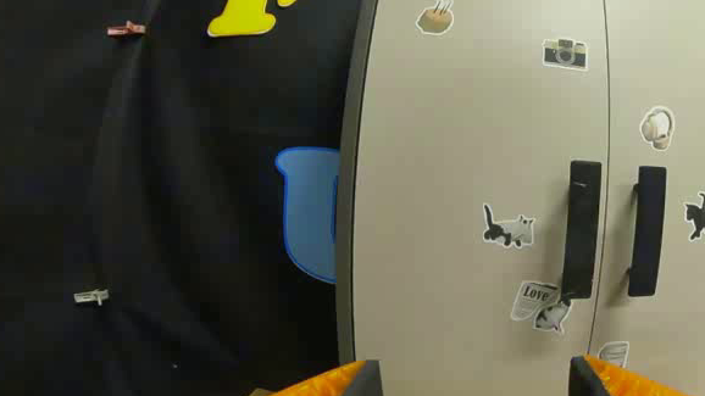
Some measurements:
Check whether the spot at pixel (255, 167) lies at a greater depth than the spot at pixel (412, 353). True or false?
true
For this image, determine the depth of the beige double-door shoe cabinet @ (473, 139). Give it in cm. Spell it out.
thirty-five centimetres
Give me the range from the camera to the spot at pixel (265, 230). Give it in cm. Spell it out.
eighty-two centimetres
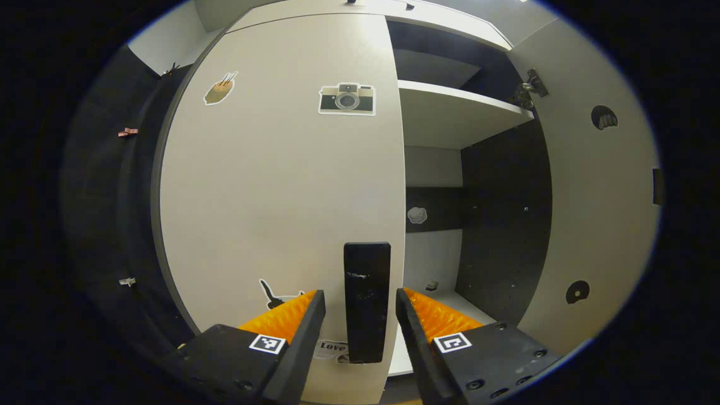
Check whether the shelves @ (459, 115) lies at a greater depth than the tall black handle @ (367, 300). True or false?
true
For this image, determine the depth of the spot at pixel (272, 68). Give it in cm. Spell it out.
fifteen centimetres
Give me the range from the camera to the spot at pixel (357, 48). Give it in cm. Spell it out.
fifteen centimetres
